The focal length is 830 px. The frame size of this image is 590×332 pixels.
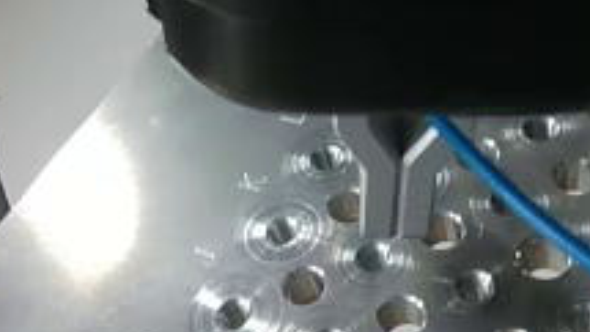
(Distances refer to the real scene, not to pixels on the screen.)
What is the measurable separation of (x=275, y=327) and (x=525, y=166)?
59mm

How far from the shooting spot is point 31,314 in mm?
168

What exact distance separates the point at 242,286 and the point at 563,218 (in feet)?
0.204

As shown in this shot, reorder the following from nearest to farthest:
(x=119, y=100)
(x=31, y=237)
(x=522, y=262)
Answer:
(x=522, y=262) → (x=31, y=237) → (x=119, y=100)

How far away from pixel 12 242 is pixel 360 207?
7.7 cm

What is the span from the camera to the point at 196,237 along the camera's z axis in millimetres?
172

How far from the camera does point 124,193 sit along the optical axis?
0.184 m

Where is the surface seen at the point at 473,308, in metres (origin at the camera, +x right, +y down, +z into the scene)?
(0.032, 0.025, 0.146)

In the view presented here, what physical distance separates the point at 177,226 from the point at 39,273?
3.0 centimetres

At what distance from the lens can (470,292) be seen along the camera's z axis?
0.490ft

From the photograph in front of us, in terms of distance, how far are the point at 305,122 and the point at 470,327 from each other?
0.063 meters

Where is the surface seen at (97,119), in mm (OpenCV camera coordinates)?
(-47, -11, 202)

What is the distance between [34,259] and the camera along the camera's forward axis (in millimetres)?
177

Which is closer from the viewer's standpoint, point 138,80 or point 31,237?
point 31,237

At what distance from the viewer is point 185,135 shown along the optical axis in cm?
19.1

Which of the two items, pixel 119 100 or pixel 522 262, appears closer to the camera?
pixel 522 262

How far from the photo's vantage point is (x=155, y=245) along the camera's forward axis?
0.566 ft

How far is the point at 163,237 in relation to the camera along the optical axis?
174 millimetres

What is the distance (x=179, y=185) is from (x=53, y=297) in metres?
0.035

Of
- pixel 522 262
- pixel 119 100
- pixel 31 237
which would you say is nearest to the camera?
pixel 522 262

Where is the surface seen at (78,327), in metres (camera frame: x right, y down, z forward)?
(-0.042, 0.031, 0.164)

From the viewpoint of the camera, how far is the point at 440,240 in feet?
0.518

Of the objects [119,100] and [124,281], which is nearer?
[124,281]
